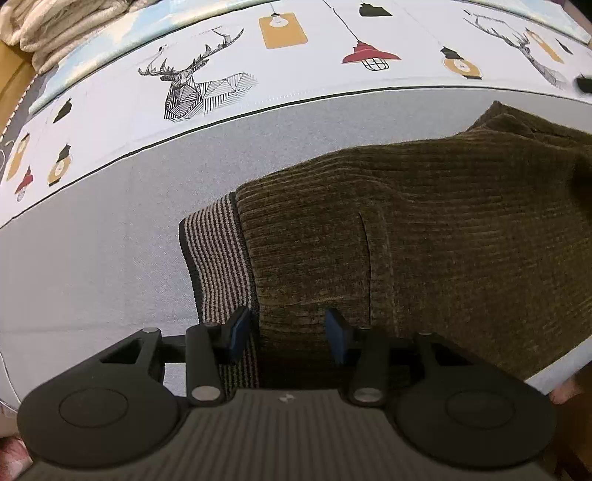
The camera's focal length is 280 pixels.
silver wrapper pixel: silver wrapper not visible
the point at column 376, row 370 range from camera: 7.0 cm
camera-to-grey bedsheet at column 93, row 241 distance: 25.2 cm
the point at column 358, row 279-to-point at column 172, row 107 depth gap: 15.2 cm
